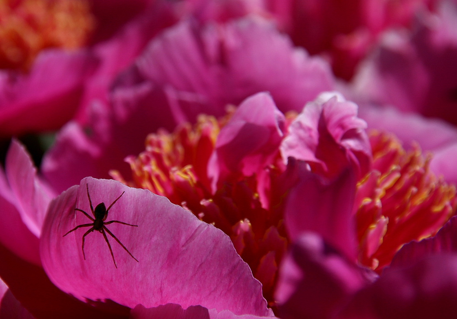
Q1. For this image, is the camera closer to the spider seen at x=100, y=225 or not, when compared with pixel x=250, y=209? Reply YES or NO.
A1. YES

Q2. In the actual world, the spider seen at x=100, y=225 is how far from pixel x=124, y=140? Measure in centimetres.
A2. approx 9.1 cm

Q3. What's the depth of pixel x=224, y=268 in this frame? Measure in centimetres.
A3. That's 17.7 cm.

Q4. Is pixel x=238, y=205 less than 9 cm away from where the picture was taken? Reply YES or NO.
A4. NO

